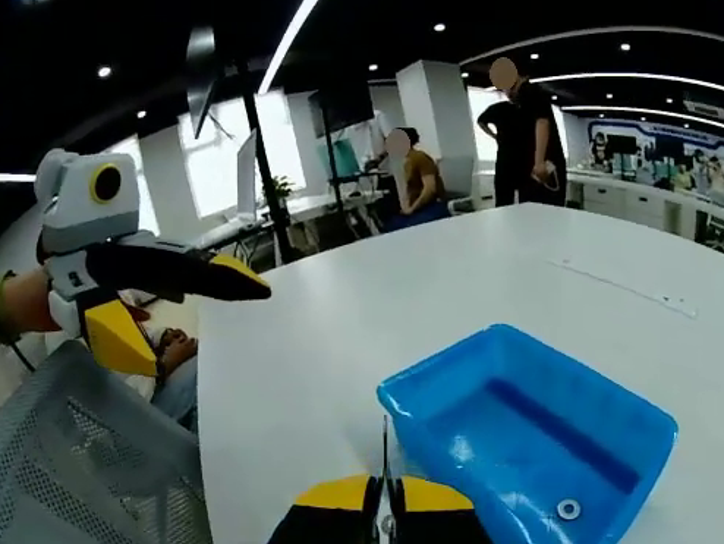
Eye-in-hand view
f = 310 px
Prompt: So is the surface at column 485, row 267 further from the camera than 0.2 m, would you say?
(A) Yes
(B) No
Response: (A) Yes

Prompt: Would the surface at column 304, row 242 be farther from the viewpoint than the surface at column 389, row 373?
(A) Yes
(B) No
Response: (A) Yes

Prompt: Estimate depth: the surface at column 503, row 392.
(A) 0.12 m
(B) 0.22 m
(C) 0.39 m
(D) 0.07 m
Response: (B) 0.22 m

Prompt: Estimate depth: the surface at column 148, row 201.
(A) 1.89 m
(B) 6.35 m
(C) 3.47 m
Response: (C) 3.47 m

